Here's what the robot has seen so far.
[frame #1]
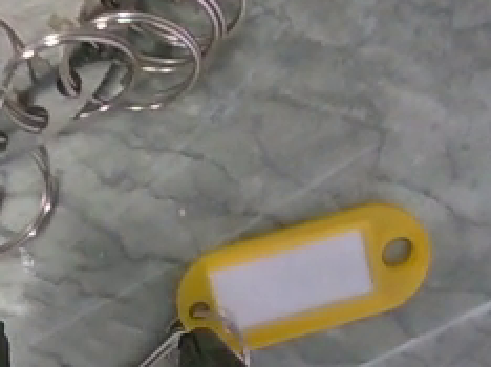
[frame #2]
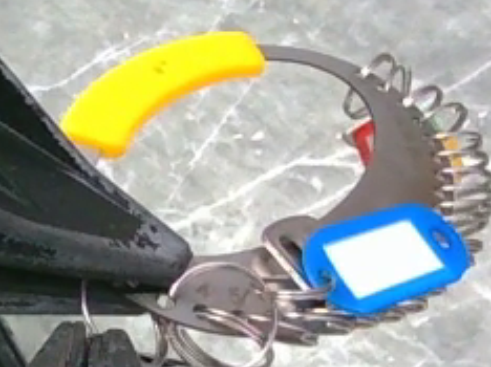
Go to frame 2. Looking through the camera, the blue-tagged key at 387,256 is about 7 inches away.
